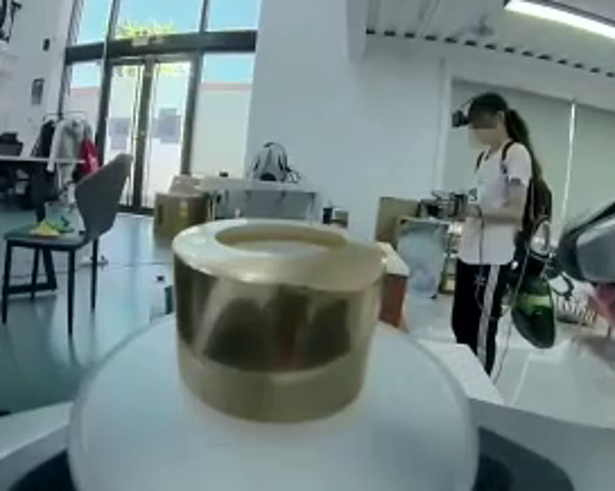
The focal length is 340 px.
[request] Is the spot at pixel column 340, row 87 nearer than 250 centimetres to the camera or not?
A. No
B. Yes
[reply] A.
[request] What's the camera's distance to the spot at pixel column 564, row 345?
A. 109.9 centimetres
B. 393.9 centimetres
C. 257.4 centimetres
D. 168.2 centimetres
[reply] C.
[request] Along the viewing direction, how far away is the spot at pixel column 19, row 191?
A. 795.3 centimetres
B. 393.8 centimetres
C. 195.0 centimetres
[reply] B.
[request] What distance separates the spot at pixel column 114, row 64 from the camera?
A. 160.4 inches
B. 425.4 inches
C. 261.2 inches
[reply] A.
